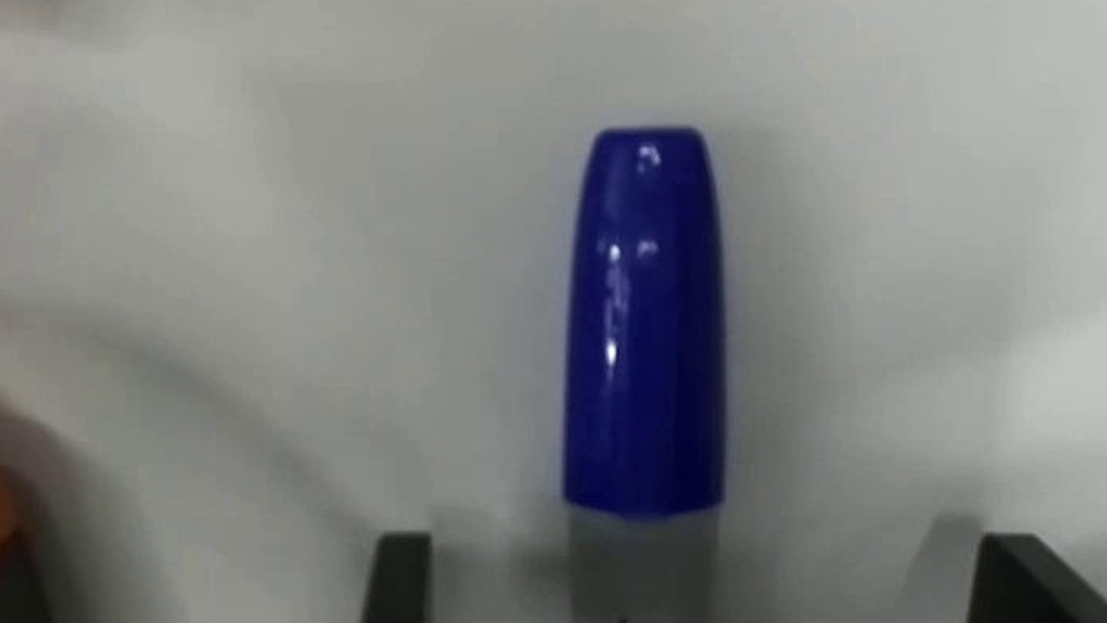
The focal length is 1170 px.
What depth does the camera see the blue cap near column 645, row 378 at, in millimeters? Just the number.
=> 142
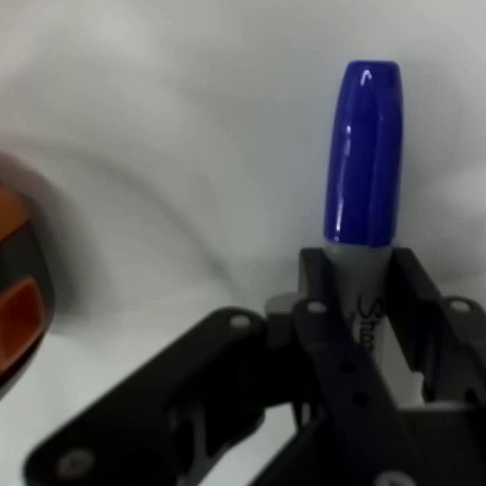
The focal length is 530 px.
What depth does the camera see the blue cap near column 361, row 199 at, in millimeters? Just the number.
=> 144
